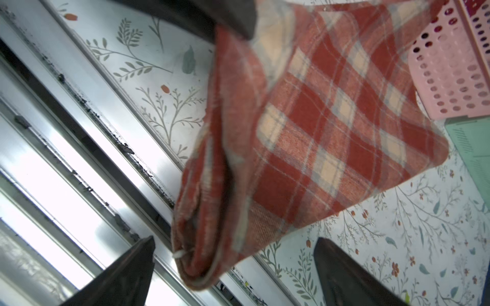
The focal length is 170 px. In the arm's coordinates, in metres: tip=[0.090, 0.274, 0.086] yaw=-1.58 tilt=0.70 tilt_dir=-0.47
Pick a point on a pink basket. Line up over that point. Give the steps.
Pink basket: pixel (439, 81)
Going straight down, the gripper lands at: (211, 217)
Offset right in the picture: about 0.393 m
Offset up in the picture: about 0.197 m
Picture right, in the arm's axes = (cos(yaw), sin(yaw)) = (cos(-1.58), sin(-1.58)) = (-0.009, -1.000)
Picture up, in the arm's axes = (-sin(yaw), cos(yaw)) = (1.000, -0.009)
Move = offset right * picture right + offset up * picture up = 0.393 * (-0.009, -1.000) + 0.197 * (1.000, -0.009) = (0.193, -0.395) m
Target = tip + move = (0.090, 0.274) + (0.193, -0.395) = (0.283, -0.121) m
Length of the move = sqrt(0.193^2 + (-0.395)^2) = 0.440 m
Lined up before moving (within 0.02 m)? 0.440 >= 0.02, so no
